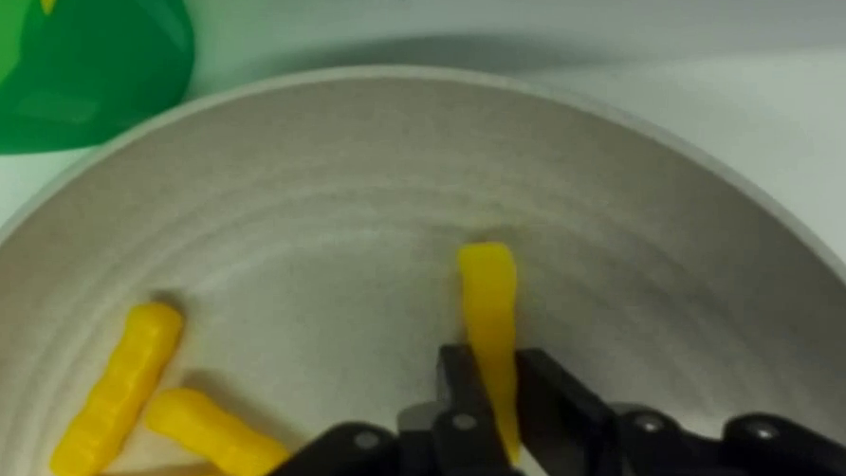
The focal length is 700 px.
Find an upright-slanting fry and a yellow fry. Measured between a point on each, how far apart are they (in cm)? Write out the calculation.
Upright-slanting fry: pixel (118, 393), depth ≈ 17.9 cm
Yellow fry: pixel (487, 288), depth ≈ 16.9 cm
Gap across the image ≈ 9.7 cm
Depth gap = 17.9 − 16.9 = 1.0 cm
Distance = √(gap across the image² + depth gap²) = √(9.7² + 1.0²) = 9.8 cm
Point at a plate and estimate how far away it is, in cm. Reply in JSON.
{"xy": [345, 141], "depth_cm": 16.4}
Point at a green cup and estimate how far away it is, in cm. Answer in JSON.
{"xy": [127, 84], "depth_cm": 14.8}
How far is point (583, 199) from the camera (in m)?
0.165
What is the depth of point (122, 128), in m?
0.160
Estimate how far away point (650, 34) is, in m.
0.170
